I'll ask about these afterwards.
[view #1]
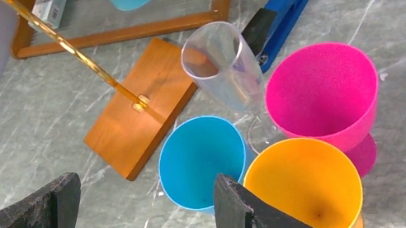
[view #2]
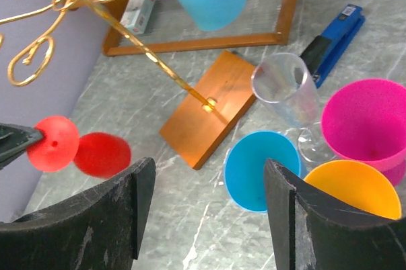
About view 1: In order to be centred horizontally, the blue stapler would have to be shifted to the left.
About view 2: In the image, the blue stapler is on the right.
